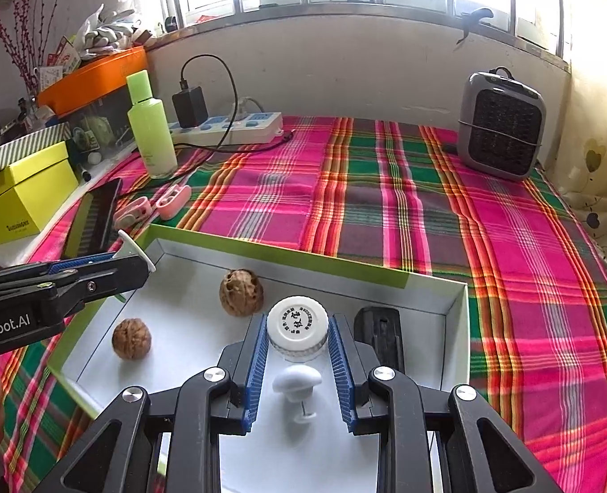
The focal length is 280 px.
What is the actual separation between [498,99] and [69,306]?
16.04 inches

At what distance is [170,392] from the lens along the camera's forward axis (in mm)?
71

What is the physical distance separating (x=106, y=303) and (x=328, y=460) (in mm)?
188

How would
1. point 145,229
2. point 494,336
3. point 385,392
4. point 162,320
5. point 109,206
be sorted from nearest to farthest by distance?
point 385,392 < point 494,336 < point 162,320 < point 145,229 < point 109,206

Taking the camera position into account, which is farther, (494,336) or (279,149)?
(279,149)

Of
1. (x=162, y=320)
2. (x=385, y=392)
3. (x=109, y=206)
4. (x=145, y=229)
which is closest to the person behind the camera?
(x=385, y=392)

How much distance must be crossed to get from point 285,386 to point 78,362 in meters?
0.158

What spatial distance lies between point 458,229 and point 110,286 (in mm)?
268

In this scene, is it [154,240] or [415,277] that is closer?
[415,277]

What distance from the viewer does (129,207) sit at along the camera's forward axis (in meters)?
0.267

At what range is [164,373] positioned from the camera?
14.9 cm

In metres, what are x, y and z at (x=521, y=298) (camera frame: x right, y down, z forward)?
(0.176, 0.040, 0.167)

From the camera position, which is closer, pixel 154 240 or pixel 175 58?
pixel 154 240

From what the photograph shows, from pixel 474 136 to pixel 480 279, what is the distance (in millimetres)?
198

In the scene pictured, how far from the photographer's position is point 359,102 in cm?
48.5

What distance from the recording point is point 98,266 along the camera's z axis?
109mm

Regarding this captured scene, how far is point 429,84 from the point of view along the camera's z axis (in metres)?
0.423

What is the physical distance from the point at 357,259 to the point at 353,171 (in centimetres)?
13.6

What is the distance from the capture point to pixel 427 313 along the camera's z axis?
16.8 cm

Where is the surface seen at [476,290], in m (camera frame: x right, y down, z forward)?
(0.132, 0.033, 0.178)

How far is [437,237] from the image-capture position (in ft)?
0.722

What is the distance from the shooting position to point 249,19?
398 mm

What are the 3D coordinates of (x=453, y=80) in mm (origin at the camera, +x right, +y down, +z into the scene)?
(293, -323, 401)
